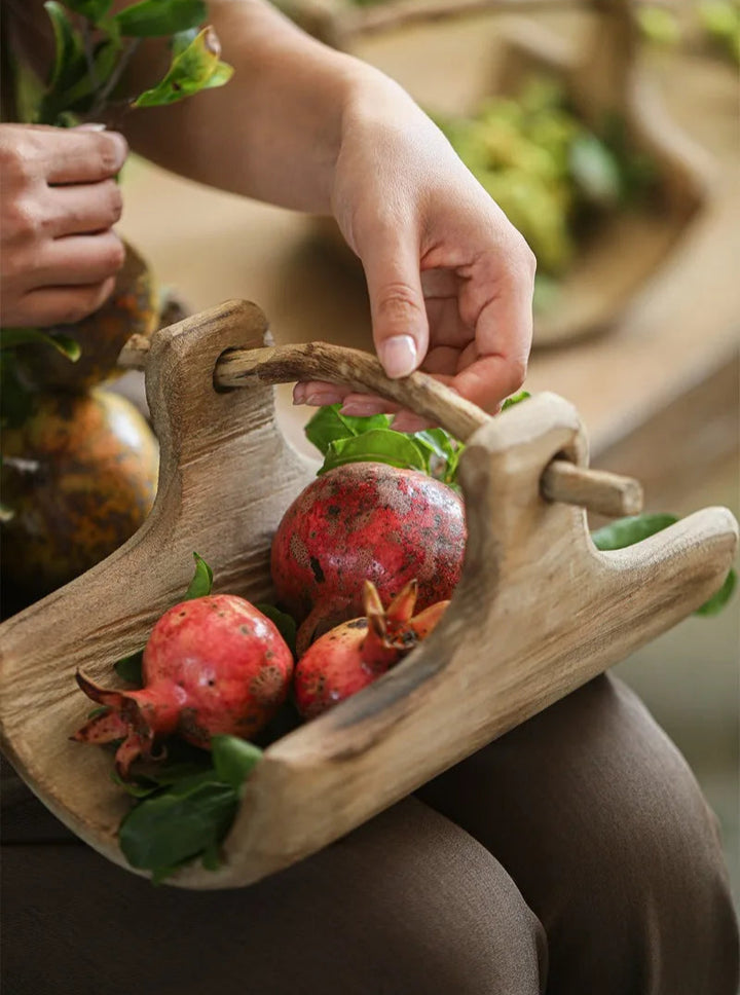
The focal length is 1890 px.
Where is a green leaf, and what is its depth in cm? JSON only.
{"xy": [177, 825], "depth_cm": 75.9}
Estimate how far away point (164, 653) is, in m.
0.80
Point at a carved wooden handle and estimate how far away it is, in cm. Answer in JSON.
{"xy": [410, 397], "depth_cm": 81.8}
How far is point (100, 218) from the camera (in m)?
1.03
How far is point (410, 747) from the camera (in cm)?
76.4
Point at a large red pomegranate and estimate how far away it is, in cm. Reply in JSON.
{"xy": [196, 680], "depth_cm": 79.3}
